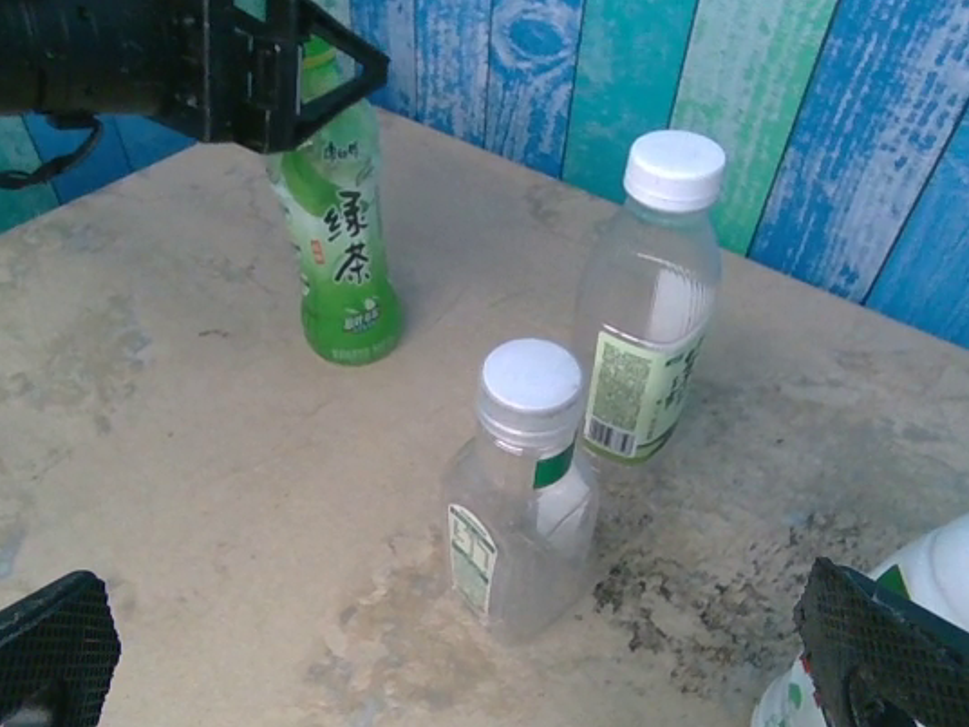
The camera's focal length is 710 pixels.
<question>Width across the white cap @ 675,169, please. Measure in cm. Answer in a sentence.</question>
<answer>Width-wise, the white cap @ 675,169 comes in at 3.9 centimetres.</answer>
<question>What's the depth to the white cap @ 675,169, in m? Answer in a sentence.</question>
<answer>The distance between the lens and the white cap @ 675,169 is 0.286 metres.</answer>
